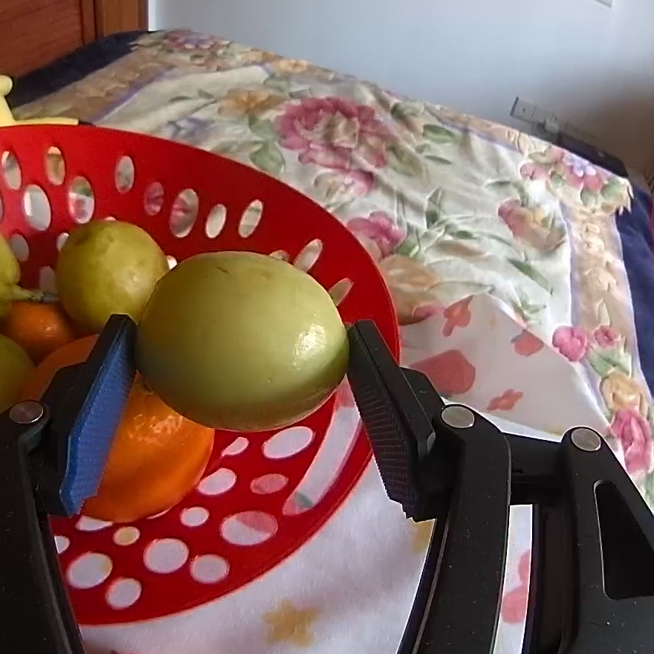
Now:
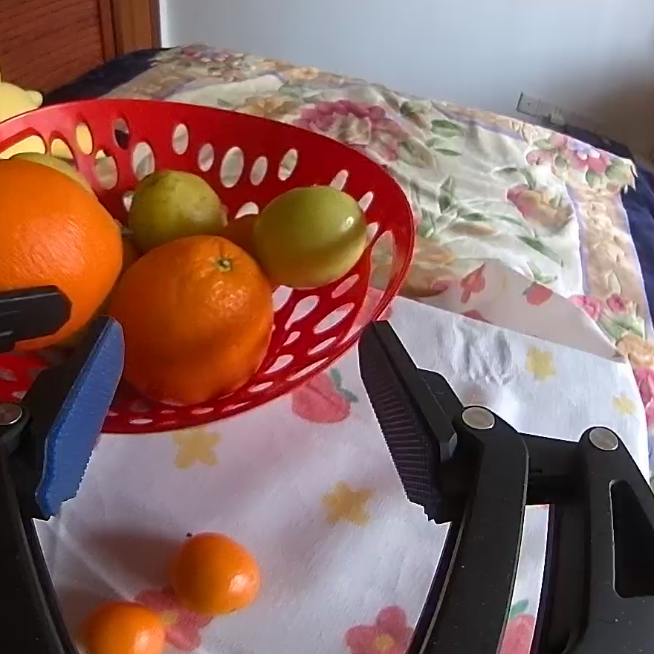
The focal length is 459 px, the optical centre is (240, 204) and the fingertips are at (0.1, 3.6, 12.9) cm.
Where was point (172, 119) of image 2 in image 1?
[116, 151]
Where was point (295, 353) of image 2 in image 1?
[239, 470]
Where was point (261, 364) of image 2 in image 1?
[199, 483]
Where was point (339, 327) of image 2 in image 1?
[289, 458]
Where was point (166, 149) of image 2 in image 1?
[108, 186]
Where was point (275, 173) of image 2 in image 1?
[235, 227]
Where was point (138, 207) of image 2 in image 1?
[64, 267]
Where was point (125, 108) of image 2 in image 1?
[62, 136]
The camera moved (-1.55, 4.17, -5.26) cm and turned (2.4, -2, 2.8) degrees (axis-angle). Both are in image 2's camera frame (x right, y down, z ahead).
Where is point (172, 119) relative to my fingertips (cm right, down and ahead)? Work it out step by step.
Same point in image 1: (116, 151)
Lens distortion: small
With the camera's turn undone = (116, 151) rotated by (-2.4, 2, -2.8) degrees = (132, 176)
Parallax in y = 176 − 119 = 57 px
Pixels from centre = 176 − 204 = -28 px
Depth = (focal length × move down − pixels from centre × move ahead) / parallax = (459 × 4.17 − (-28) × (-5.26)) / 57 = (1914.03 − 147.28) / 57 = 1766.75 / 57 = 31.0 cm
Right of the camera ≈ -4.7 cm
Down from the camera ≈ -5.9 cm
From the fingertips = (right, down, depth) − fingertips = (-4.7, -5.9, 31.0) − (0.1, 3.6, 12.9) = (-4.8, -9.5, 18.1) cm
Between the fingers? no
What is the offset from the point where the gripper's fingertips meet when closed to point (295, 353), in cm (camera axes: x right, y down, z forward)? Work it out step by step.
Same point in image 1: (239, 470)
Lens distortion: too large to triangulate
Estimated depth ≈ 20.4 cm
Right of the camera ≈ 2.5 cm
Down from the camera ≈ 6.9 cm
From the fingertips = (right, down, depth) − fingertips = (2.5, 6.9, 20.4) − (0.1, 3.6, 12.9) = (2.4, 3.3, 7.5) cm
Between the fingers? no
